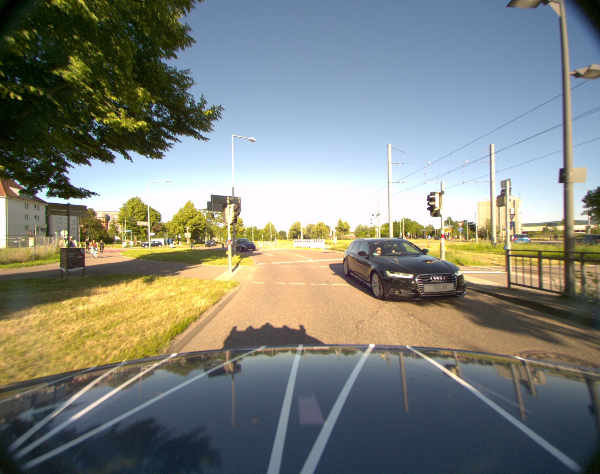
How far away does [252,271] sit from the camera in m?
10.8

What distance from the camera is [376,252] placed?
8578 mm

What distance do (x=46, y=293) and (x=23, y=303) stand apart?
1251mm

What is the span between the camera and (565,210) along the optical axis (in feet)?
13.5

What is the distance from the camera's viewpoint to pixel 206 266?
12801 mm

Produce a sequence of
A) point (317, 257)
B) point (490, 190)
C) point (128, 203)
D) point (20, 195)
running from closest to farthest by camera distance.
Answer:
1. point (20, 195)
2. point (317, 257)
3. point (490, 190)
4. point (128, 203)

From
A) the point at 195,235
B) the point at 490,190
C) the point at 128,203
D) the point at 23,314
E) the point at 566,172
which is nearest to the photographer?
the point at 566,172

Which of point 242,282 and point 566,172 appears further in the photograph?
point 242,282

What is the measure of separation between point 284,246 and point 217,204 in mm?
15501

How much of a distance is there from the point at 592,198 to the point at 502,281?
39.5 metres

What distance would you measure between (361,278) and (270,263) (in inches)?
335

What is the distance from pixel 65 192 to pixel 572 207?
45.8 feet

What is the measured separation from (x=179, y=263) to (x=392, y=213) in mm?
16210

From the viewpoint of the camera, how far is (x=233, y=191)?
1619 cm

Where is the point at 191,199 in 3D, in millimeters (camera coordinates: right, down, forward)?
(-30193, -10913, 57799)

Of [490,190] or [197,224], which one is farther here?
[197,224]

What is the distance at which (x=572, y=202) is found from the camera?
4098mm

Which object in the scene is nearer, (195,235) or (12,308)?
(12,308)

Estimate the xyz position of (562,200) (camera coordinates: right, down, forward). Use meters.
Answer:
(5.18, -0.76, 4.18)

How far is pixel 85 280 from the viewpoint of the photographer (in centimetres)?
856

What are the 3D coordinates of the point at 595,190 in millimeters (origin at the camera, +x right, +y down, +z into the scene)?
(39434, -6574, 28220)

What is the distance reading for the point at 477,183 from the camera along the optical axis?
17.0 m

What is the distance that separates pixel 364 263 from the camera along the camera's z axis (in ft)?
20.2
